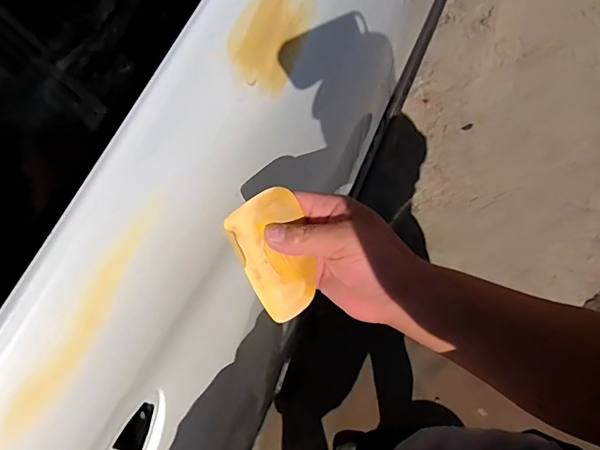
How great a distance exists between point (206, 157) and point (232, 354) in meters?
0.196

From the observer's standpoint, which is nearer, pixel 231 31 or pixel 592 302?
pixel 231 31

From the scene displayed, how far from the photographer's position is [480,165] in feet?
5.168

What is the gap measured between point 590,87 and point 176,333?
172.9 cm

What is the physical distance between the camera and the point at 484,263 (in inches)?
58.77

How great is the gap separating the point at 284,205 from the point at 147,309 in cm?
15.0

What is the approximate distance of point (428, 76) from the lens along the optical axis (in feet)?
5.461

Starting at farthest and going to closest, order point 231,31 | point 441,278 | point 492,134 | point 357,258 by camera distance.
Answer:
1. point 492,134
2. point 231,31
3. point 441,278
4. point 357,258

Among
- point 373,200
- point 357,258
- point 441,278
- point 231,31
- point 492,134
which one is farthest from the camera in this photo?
point 492,134

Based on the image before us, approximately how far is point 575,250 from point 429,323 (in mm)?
1381

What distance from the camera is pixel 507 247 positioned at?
1.512 m

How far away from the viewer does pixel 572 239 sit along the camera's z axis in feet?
5.021

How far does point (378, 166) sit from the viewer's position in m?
1.444

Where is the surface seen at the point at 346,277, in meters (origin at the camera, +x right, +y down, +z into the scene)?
(0.035, 0.039, 0.358)

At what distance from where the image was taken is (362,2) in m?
0.687

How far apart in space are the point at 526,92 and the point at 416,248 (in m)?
0.662

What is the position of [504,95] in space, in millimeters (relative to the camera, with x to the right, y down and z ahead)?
(696, -441, 1647)

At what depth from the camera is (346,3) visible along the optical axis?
2.246 feet

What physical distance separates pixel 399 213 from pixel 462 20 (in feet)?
2.460

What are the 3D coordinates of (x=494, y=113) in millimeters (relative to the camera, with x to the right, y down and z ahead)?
(647, -370, 1617)

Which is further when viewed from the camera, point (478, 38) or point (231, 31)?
point (478, 38)

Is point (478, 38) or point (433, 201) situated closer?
point (433, 201)

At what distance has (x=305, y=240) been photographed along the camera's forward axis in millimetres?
359
